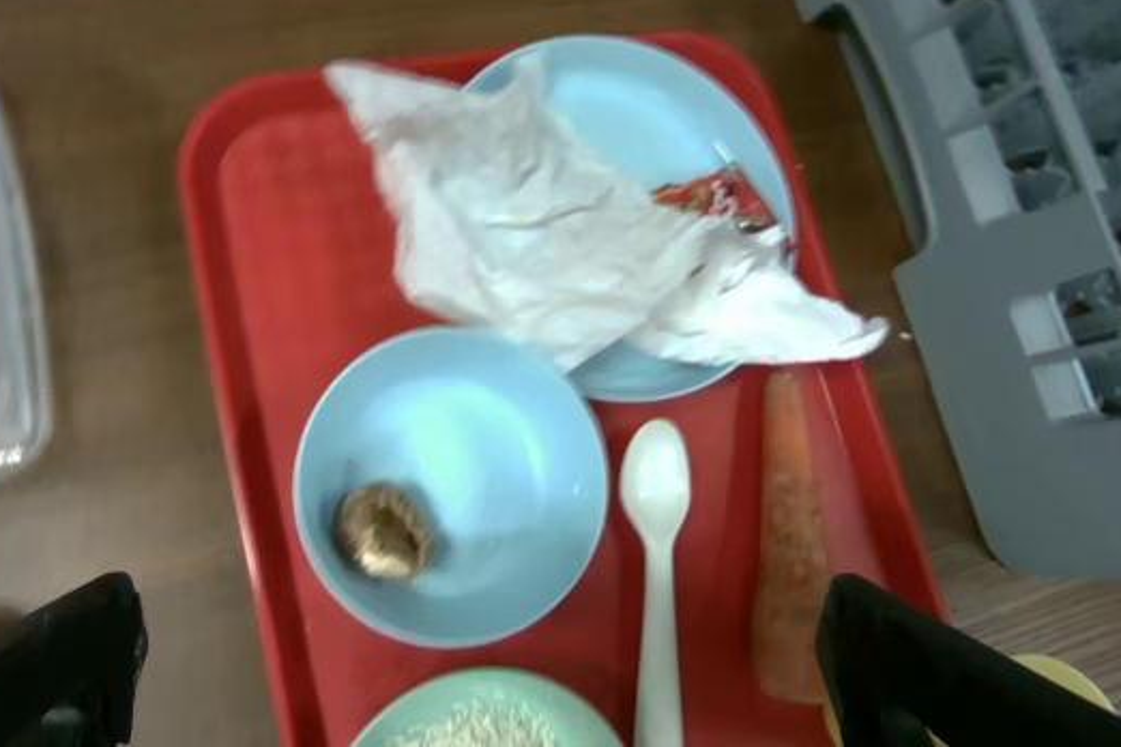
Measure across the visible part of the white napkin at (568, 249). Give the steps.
True size ~ 21.2 cm
Endpoints: (326, 68), (718, 361)
Apparent size = sqrt((718 - 326)**2 + (361 - 68)**2) = 489 px
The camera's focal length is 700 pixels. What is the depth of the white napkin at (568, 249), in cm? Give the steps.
Distance from the camera = focal length * true size / apparent size = 700 * 21.2 / 489 = 30.3 cm
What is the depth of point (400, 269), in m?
0.293
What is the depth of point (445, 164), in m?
0.300
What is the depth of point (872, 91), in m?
0.381
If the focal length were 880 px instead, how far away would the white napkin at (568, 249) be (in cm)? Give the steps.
Distance from the camera = focal length * true size / apparent size = 880 * 21.2 / 489 = 38.2 cm
